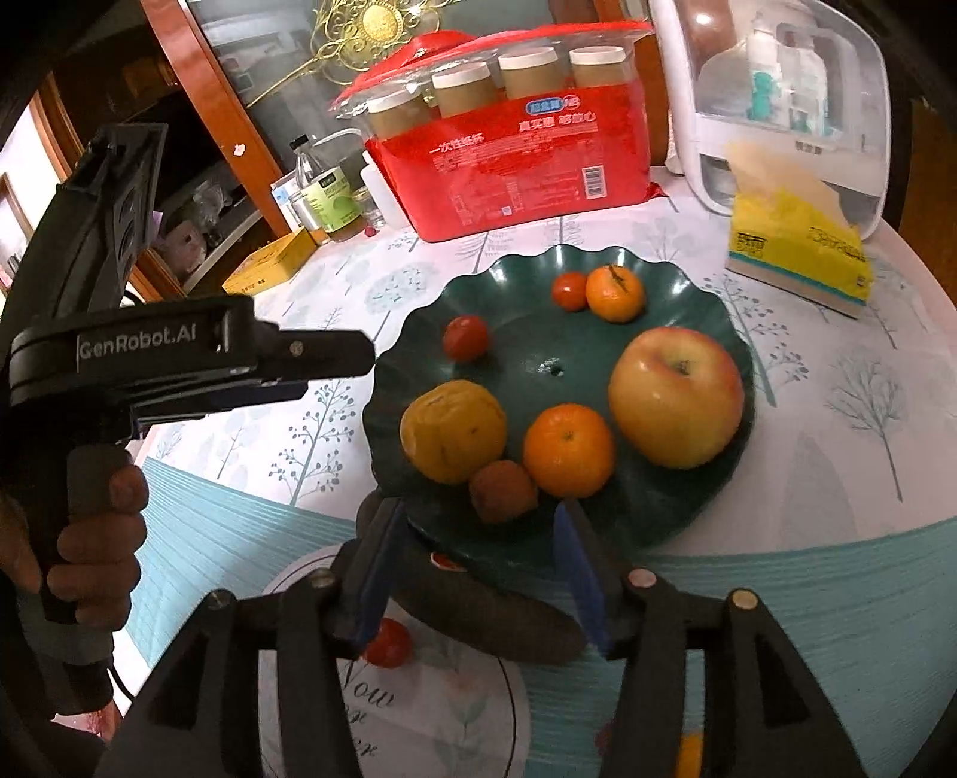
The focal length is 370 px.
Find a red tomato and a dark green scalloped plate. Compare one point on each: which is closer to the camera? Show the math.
Red tomato: at (465, 337), depth ≈ 23.8 cm
Dark green scalloped plate: at (527, 280), depth ≈ 27.7 cm
Comparison: 23.8 < 27.7
Answer: red tomato
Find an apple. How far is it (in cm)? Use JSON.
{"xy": [676, 394], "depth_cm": 13.3}
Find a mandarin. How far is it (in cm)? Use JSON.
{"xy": [569, 449], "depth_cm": 16.0}
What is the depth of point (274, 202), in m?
0.576
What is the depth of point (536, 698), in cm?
13.1
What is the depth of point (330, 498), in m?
0.234
